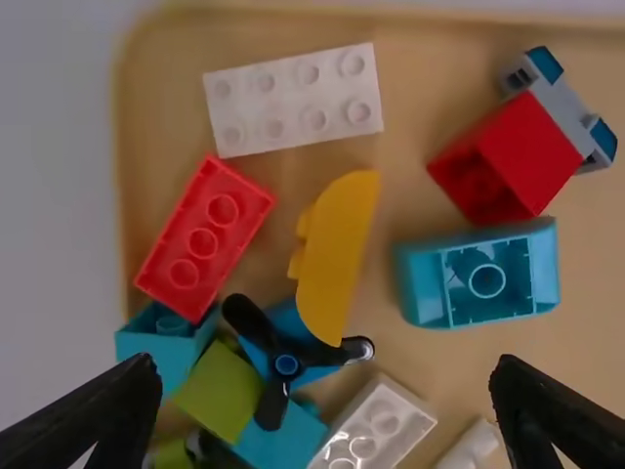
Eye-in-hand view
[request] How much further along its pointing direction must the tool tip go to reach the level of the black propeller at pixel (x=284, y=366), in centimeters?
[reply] Estimated 4.4 cm.
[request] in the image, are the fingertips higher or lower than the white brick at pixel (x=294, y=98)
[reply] In the image, the fingertips appear lower than the white brick at pixel (x=294, y=98).
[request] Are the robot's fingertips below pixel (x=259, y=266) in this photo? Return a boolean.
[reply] True.
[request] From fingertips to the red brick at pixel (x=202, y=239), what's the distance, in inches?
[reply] roughly 3.5 in
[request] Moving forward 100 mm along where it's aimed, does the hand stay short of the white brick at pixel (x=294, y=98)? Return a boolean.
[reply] False
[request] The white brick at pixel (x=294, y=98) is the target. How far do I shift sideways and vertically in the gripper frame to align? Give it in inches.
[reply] Move the gripper 0.4 in left and 2.2 in up.
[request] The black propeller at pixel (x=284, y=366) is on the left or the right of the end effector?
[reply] Left!
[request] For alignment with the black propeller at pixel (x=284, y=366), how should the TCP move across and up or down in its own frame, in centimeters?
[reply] It's 1.5 cm left and 4.1 cm down.
